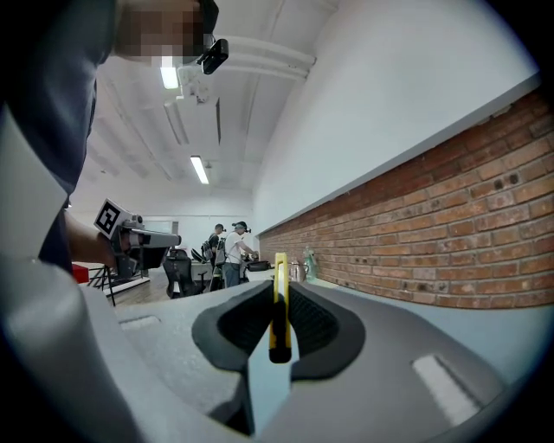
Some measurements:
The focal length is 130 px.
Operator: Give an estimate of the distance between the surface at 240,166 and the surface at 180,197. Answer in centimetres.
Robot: about 216.8 centimetres
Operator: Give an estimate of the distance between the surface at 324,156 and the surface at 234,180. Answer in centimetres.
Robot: about 325.2 centimetres
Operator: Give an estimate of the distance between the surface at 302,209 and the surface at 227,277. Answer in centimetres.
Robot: about 135.8 centimetres
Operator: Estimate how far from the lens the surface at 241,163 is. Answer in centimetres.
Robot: about 282.4 centimetres
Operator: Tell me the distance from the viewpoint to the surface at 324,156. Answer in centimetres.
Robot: about 80.9 centimetres
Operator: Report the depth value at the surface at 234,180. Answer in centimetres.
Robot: about 354.7 centimetres
